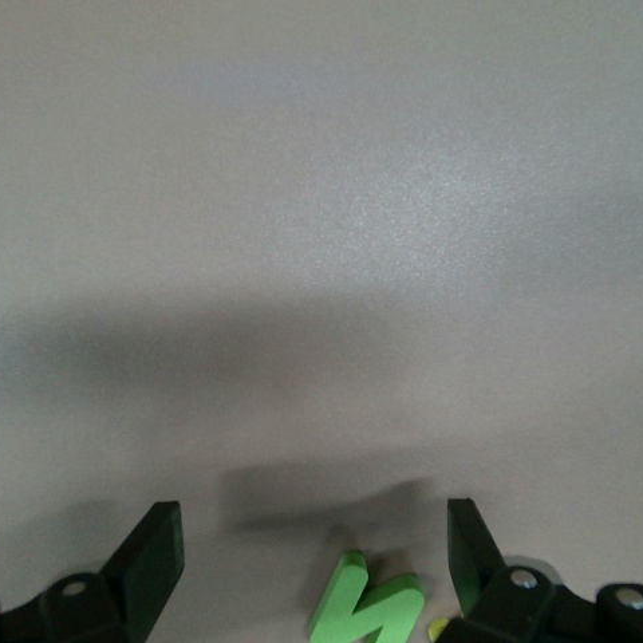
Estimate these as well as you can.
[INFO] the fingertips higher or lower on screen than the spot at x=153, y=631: Higher
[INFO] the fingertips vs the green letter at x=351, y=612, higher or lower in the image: Higher
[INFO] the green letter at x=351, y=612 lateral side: Right
